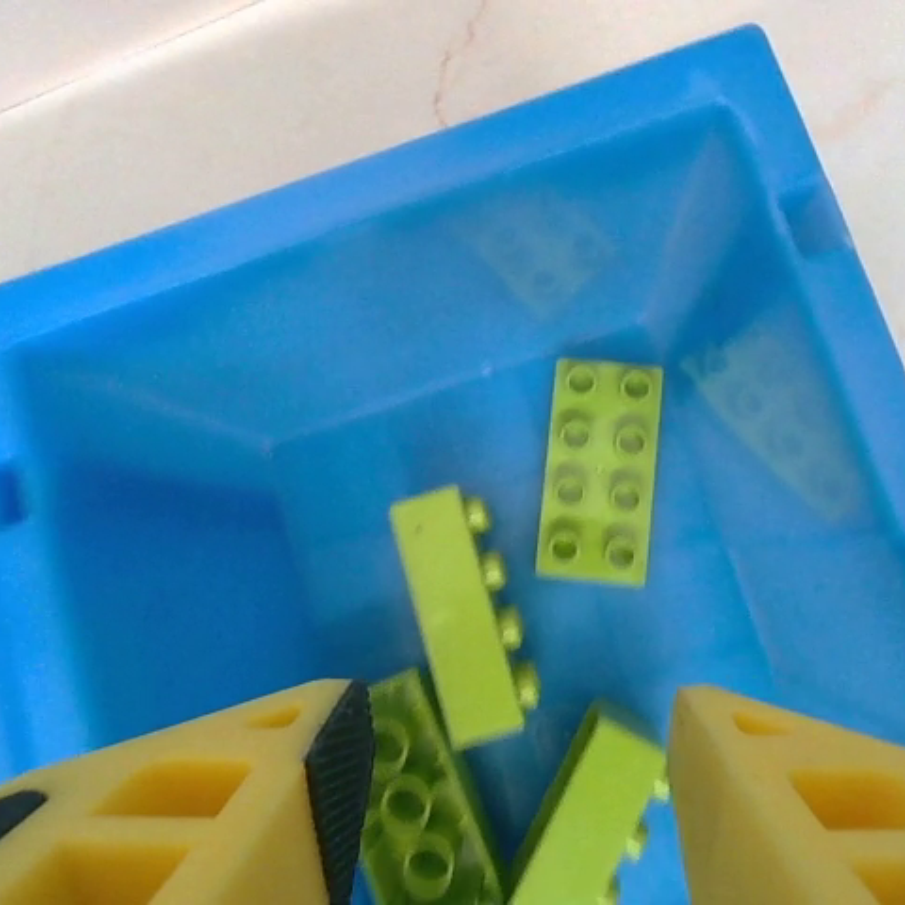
How far are the tips of the gripper jaws from the blue tray at (168, 428)? The gap is 11.9 centimeters.
How far does the hand need to go straight ahead to be even with the light green brick at (589, 828)? 5.2 centimeters.
In the wrist cam view, is the light green brick at (589, 828) up or down from where the gripper points, and by how much? You need 9.2 centimeters down.
How big is the gap between the gripper tips and the green lego at (596, 508)? 12.4 centimeters away.
From the jaws, how far left or right is the light green brick at (589, 828)? Maybe 1.8 centimeters to the right.
